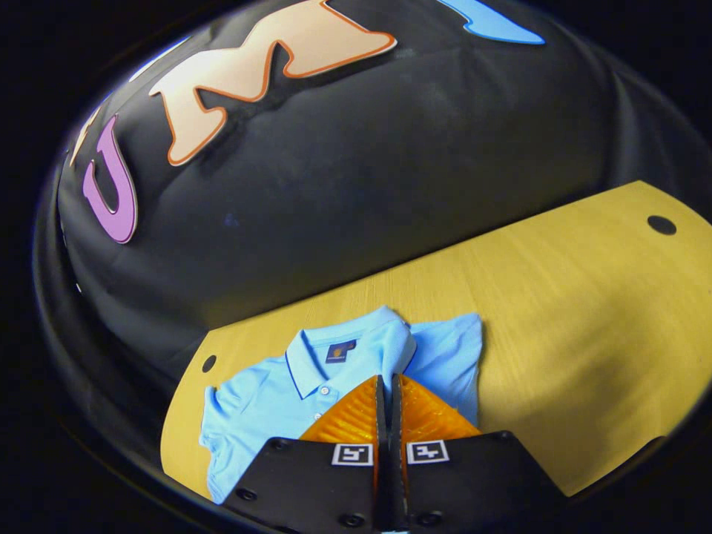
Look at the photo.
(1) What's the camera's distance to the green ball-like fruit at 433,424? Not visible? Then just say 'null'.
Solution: null
(2) Please tell me the depth of the table at 581,296 as seen from the camera. Not visible? Then just say 'null'.
Solution: about 15 centimeters
(3) Locate the shirt and estimate the distance from the camera (centimeters). Not visible? Then just say 'null'.
Solution: 269,392, 25 centimeters
(4) Find a sleeve. Give the pixel, then the depth in centimeters. Not visible? Then just say 'null'.
Solution: 450,350, 18 centimeters
